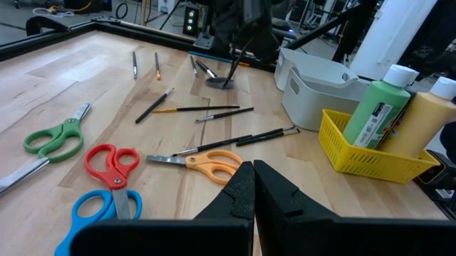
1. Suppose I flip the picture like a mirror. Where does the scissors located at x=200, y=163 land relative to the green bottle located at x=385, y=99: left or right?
Right.
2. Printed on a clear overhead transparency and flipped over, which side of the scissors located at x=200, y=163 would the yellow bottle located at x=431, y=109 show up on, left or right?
Left.
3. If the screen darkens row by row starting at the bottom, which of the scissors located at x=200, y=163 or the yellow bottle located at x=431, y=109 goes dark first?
The scissors.
